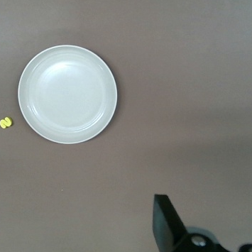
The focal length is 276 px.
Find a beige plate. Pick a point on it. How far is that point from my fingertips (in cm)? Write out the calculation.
Where the fingertips would meet: at (75, 200), depth ≈ 16.4 cm
Beige plate: at (67, 93), depth ≈ 56.8 cm
Ahead = object depth - fingertip depth = 56.8 - 16.4 = 40.4 cm
Right of the fingertips ≈ -4.3 cm
Down from the fingertips ≈ -7.3 cm
Distance = √(ahead² + right² + down²) = √(40.4² + (-4.3)² + (-7.3)²) = 41.3 cm
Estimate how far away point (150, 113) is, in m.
0.568
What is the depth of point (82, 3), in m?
0.543
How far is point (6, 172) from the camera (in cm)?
60.7
